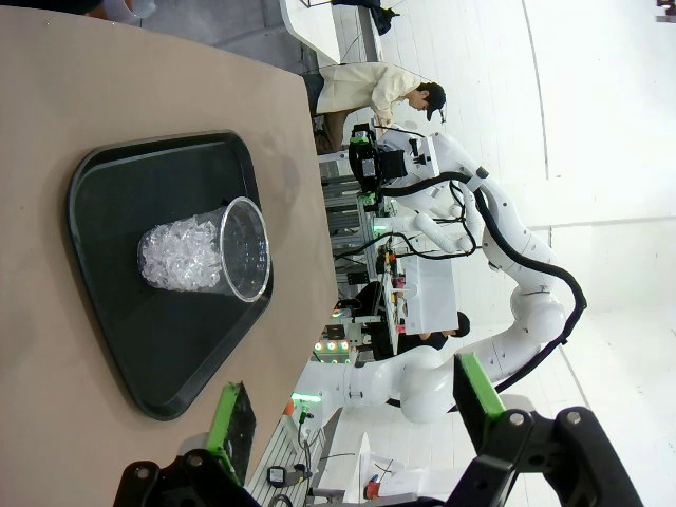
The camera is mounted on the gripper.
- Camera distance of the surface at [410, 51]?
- 350.3 cm
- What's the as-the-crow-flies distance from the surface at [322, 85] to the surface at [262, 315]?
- 214.5 cm
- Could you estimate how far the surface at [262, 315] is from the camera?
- 59.7 cm
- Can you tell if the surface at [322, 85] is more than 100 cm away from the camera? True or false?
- True
